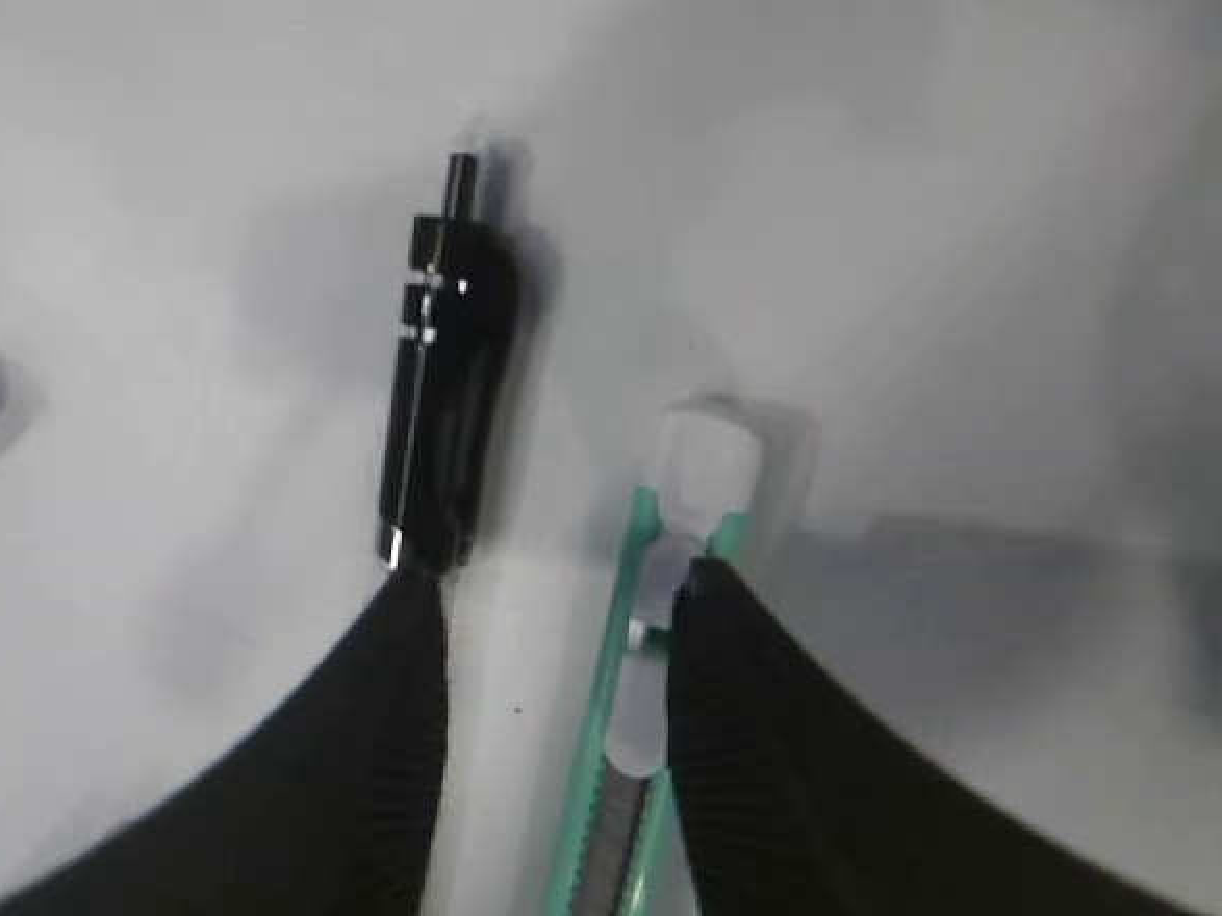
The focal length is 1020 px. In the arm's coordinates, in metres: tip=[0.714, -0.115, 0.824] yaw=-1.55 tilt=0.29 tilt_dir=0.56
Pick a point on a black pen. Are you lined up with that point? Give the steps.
Black pen: pixel (442, 419)
Spot straight below the gripper: (574, 523)
Error right in the picture ~ -0.017 m
Error up in the picture ~ 0.016 m
Picture right, in the arm's axes = (cos(yaw), sin(yaw)) = (cos(-1.55), sin(-1.55)) = (0.021, -1.000)
Picture up, in the arm's axes = (-sin(yaw), cos(yaw)) = (1.000, 0.021)
Move = error right * picture right + error up * picture up = -0.017 * (0.021, -1.000) + 0.016 * (1.000, 0.021) = (0.016, 0.017) m
Target = tip + move = (0.714, -0.115) + (0.016, 0.017) = (0.730, -0.098) m
Distance to move = sqrt(0.016**2 + 0.017**2) = 0.023 m
Lined up (within 0.02 m)? 0.023 >= 0.02, so no
